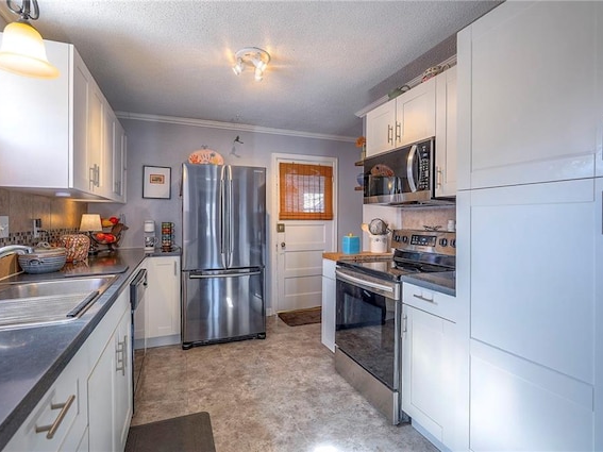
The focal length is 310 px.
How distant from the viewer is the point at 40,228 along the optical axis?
2154 millimetres

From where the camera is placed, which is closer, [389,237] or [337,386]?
[337,386]

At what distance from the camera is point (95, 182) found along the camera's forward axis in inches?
83.7

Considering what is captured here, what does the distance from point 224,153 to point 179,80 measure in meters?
1.30

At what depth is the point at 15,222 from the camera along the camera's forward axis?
1.81m

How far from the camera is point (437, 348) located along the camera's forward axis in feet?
5.40

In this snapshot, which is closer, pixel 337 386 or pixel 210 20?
pixel 210 20

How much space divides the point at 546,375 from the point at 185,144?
3.70 metres

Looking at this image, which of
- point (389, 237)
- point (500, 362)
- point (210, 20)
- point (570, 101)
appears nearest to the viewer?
point (570, 101)

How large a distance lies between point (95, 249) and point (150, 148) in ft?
4.17

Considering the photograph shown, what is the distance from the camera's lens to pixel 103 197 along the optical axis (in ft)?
8.12

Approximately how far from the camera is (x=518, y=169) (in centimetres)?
125

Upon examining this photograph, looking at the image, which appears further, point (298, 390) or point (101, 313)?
point (298, 390)

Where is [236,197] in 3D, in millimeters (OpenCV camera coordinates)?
(-659, -290, 3138)

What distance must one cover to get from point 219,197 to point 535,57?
256 cm

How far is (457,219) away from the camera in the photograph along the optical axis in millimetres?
1544

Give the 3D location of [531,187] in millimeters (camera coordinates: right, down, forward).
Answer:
(878, -146, 1213)

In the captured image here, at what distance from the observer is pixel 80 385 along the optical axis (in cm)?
94

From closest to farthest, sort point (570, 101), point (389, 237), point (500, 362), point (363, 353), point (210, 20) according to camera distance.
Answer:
point (570, 101)
point (500, 362)
point (210, 20)
point (363, 353)
point (389, 237)

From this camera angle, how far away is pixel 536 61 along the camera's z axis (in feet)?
3.91

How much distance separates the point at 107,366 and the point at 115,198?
196 cm

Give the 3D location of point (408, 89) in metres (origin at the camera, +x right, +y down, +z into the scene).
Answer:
(0.80, -1.02, 2.34)

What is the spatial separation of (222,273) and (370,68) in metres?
2.24
